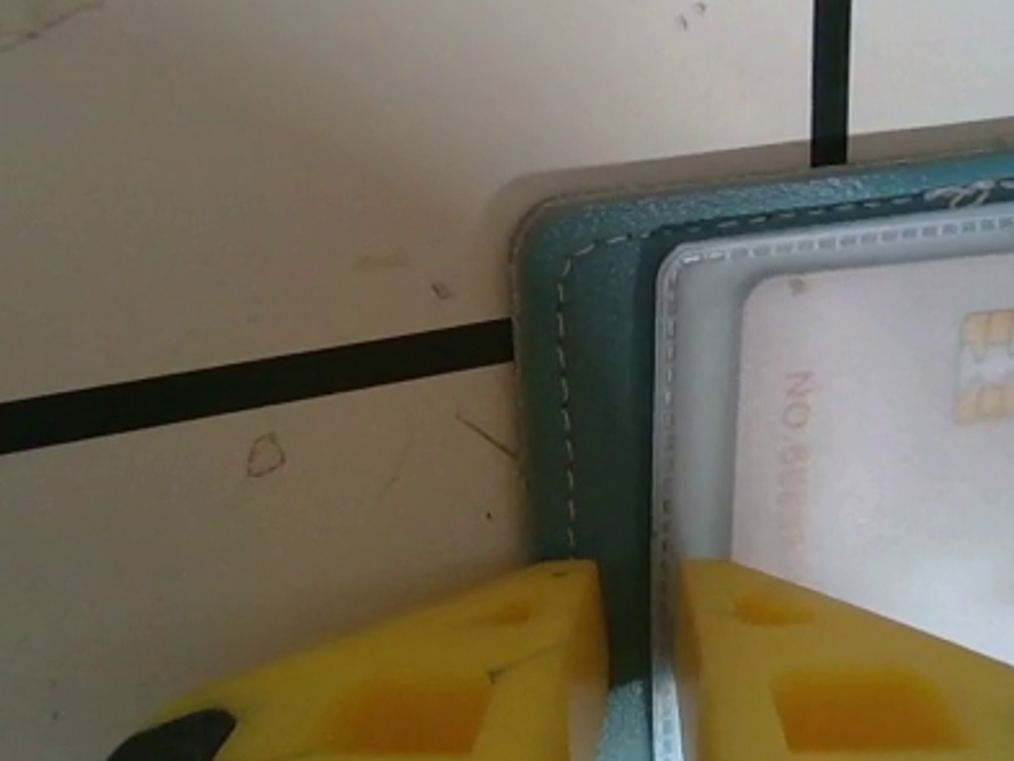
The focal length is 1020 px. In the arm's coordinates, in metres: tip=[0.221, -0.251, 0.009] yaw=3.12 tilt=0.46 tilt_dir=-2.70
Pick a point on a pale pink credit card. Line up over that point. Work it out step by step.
Pale pink credit card: pixel (963, 426)
Where the gripper would land: (630, 601)
Offset right in the image ≈ 0.034 m
Offset up in the image ≈ 0.014 m
Image right, in the arm's axes = (cos(yaw), sin(yaw)) = (cos(3.12), sin(3.12)) = (-1.000, 0.022)
Image up, in the arm's axes = (-sin(yaw), cos(yaw)) = (-0.022, -1.000)
Move = offset right * image right + offset up * image up = 0.034 * (-1.000, 0.022) + 0.014 * (-0.022, -1.000) = (-0.034, -0.013) m
Goal = tip + move = (0.221, -0.251) + (-0.034, -0.013) = (0.187, -0.264) m
Length of the move = sqrt((-0.034)^2 + (-0.013)^2) = 0.036 m
Lined up before moving (within 0.02 m)? 0.036 >= 0.02, so no
